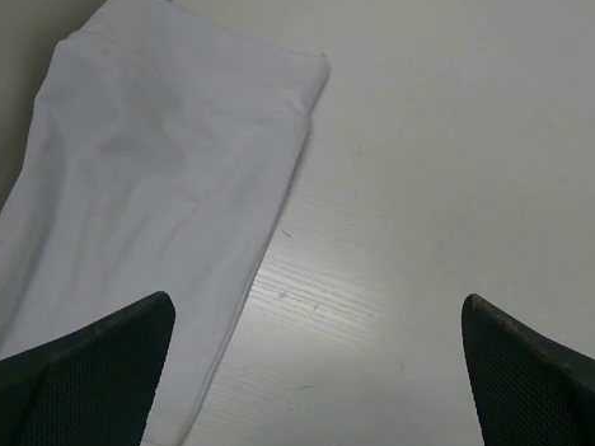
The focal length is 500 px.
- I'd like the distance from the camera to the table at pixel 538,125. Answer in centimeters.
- 43.3 cm.
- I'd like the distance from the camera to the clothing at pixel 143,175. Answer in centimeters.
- 44.5 cm.
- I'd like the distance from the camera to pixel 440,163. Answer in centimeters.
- 43.1 cm.
